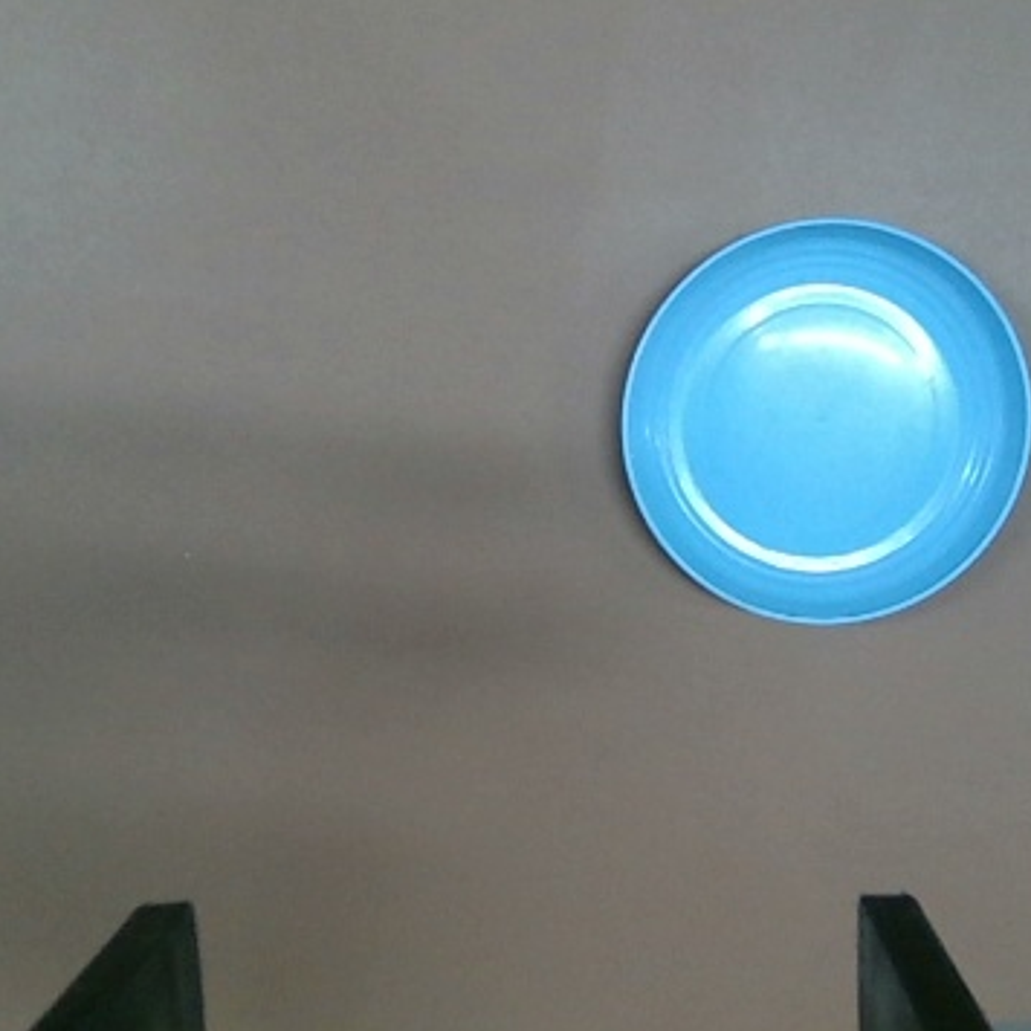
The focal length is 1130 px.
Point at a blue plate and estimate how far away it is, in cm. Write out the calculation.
Pixel: (826, 386)
Endpoints: (828, 221), (828, 621)
Size in pixels = 621 − 221 = 400 px
Real size ≈ 19.5 cm
Distance from the camera = focal length × real size ÷ size in pixels = 1130 × 19.5 ÷ 400 = 55.1 cm
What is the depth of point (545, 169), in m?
0.554
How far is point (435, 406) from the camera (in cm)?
57.5
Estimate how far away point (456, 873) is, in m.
0.615
